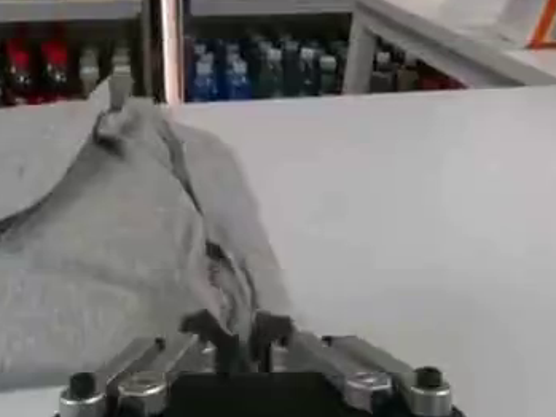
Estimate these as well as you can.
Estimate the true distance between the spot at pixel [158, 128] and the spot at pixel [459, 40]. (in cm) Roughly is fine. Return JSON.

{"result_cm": 52}

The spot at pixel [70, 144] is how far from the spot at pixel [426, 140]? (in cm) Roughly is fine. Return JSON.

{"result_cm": 23}

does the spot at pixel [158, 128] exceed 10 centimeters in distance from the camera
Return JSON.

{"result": true}

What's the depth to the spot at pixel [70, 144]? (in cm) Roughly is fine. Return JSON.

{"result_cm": 31}

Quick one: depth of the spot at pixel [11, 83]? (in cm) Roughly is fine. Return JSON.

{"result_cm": 108}

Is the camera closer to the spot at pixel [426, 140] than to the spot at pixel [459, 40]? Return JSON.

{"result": true}

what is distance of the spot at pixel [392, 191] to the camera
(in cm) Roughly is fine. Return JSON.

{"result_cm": 31}

